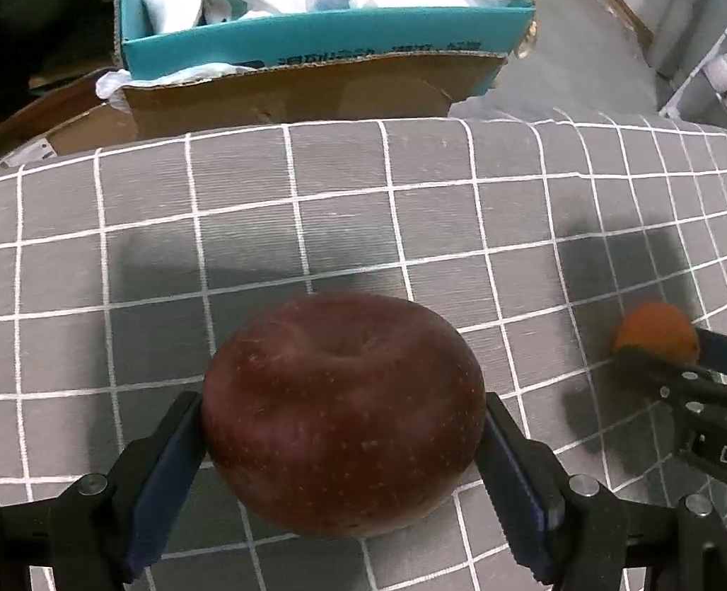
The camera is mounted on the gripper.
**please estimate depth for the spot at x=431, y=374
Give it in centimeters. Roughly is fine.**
9 centimeters.

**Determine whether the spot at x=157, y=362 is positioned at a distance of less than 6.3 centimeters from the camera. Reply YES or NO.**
NO.

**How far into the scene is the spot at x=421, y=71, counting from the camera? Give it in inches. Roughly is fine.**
14 inches.

